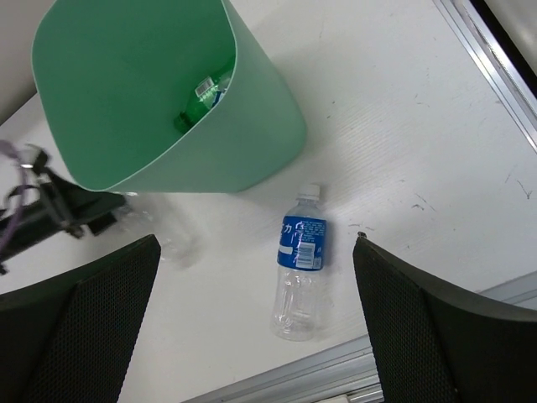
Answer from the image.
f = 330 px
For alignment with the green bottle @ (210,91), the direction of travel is left.
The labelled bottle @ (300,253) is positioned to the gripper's right.
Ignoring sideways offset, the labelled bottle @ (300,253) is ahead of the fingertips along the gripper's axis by 14.1 cm.
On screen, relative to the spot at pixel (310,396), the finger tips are higher.
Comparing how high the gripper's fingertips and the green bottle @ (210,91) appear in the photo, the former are lower.
